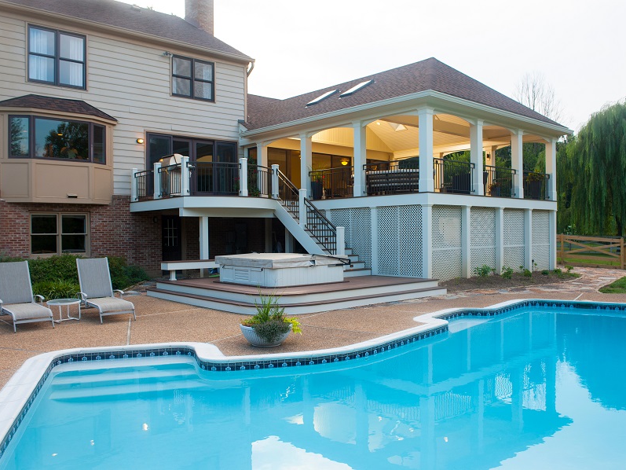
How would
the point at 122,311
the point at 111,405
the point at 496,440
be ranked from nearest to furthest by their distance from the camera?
the point at 496,440
the point at 111,405
the point at 122,311

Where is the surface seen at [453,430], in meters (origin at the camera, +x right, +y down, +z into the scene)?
(1.44, 2.00, 5.50)

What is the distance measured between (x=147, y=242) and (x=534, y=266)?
12875mm

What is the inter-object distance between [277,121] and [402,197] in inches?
224

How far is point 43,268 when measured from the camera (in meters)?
13.6

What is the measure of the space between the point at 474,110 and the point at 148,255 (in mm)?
10984

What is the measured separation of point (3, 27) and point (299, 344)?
41.5 ft

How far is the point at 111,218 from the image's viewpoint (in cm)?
1641

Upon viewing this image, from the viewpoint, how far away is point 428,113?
14.4 metres

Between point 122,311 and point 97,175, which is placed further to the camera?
point 97,175

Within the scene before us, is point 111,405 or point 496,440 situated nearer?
point 496,440

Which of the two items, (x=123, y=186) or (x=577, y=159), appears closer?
(x=123, y=186)

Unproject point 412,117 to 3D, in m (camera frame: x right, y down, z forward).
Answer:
(3.15, -3.71, 16.98)

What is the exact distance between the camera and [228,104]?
18962mm

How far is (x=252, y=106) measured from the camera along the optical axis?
2176cm

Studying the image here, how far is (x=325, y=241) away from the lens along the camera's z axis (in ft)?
50.2

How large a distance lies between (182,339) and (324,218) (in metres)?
7.21

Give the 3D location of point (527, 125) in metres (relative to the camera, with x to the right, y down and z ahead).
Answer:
(7.08, -3.62, 17.73)

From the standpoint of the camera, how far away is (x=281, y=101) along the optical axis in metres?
22.4

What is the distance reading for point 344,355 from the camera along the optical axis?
7657 mm

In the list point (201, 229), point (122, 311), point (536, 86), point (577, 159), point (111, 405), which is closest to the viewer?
point (111, 405)

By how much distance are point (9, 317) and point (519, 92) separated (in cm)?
3849

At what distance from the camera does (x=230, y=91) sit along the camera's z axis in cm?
1898
